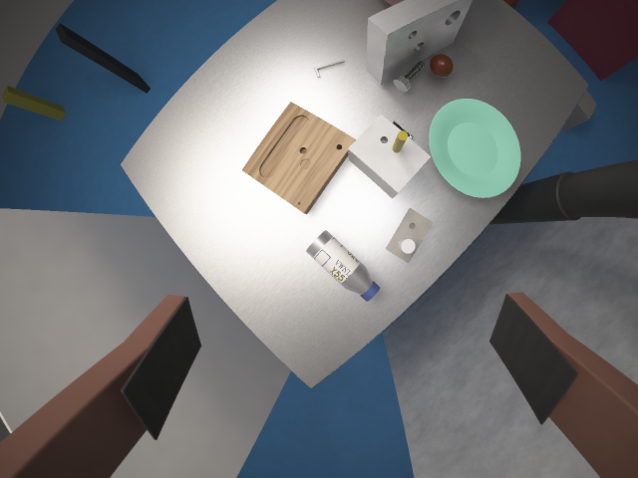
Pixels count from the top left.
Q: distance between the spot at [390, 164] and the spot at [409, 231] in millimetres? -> about 110 millimetres
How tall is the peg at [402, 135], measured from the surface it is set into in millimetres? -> about 55 millimetres
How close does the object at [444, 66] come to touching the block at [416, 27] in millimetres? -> about 14 millimetres
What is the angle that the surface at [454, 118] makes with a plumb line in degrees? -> about 62 degrees
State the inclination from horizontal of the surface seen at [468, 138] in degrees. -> about 0 degrees
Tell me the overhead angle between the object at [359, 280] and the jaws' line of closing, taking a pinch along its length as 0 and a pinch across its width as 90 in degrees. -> about 43 degrees
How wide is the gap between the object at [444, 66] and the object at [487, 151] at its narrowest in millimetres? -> about 48 millimetres
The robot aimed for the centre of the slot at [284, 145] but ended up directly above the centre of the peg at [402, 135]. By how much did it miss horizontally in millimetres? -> about 167 millimetres
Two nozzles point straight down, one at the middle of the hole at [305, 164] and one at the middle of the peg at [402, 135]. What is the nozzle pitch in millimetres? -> about 132 millimetres
